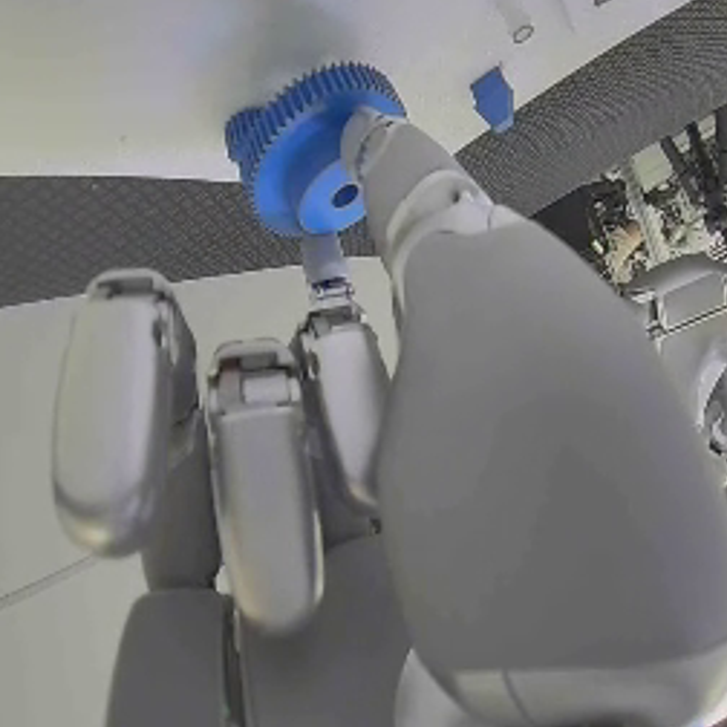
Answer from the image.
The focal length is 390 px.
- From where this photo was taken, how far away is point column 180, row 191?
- 7.7 inches from the camera.
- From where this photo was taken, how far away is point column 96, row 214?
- 6.8 inches from the camera.
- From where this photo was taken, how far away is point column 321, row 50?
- 5.0 inches from the camera.
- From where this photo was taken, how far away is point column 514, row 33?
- 5.0 inches from the camera.
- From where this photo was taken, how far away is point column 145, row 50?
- 3.8 inches from the camera.
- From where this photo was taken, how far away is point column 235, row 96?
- 5.3 inches from the camera.
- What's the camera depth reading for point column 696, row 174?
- Roughly 19.6 inches.
